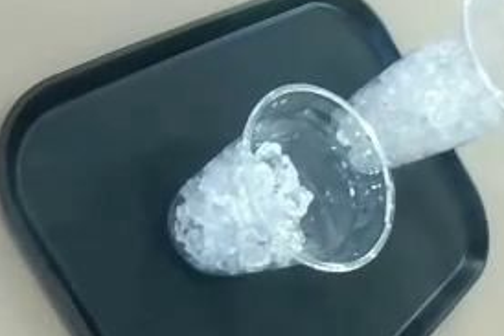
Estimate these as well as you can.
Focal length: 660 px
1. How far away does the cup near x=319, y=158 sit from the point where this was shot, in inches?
13.5 inches
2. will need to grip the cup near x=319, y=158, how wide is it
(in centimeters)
10.8 centimeters
